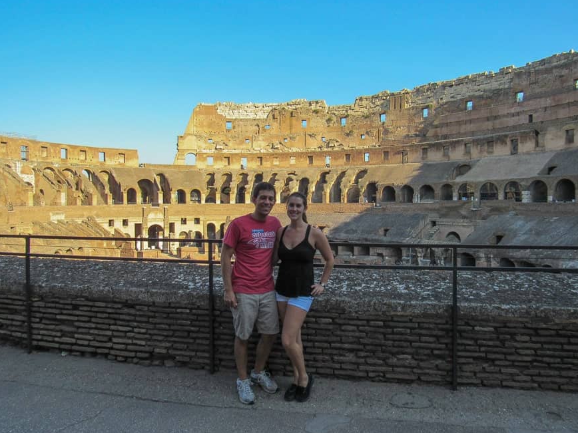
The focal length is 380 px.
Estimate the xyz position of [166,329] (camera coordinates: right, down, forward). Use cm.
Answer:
(-136, 126, 418)

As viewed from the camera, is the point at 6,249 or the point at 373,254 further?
the point at 373,254

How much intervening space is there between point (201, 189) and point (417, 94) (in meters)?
26.1

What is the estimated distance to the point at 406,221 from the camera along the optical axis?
27812 millimetres

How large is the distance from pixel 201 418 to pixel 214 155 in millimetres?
42840

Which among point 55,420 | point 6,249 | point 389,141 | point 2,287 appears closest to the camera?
point 55,420

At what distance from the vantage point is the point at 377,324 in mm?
3803

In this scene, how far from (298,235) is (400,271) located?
2621 mm

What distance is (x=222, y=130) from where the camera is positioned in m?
48.6

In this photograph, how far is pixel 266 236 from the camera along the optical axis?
3592 millimetres

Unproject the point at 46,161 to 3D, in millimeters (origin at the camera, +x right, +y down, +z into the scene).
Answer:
(-23336, -5249, 36000)

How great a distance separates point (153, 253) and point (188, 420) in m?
21.6

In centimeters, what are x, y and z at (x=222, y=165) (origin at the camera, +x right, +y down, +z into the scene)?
(-785, -601, 4405)

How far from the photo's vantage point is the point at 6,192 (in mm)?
28212

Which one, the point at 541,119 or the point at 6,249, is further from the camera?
the point at 541,119

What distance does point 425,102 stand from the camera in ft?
135

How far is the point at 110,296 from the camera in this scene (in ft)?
14.1

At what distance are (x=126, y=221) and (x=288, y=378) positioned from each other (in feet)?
112

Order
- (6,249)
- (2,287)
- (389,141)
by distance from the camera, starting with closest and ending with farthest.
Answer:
(2,287), (6,249), (389,141)

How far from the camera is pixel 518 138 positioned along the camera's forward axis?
30456 millimetres

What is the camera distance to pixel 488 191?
30463 millimetres

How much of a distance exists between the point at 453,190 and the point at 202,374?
29594 mm

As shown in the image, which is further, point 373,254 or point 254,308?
point 373,254
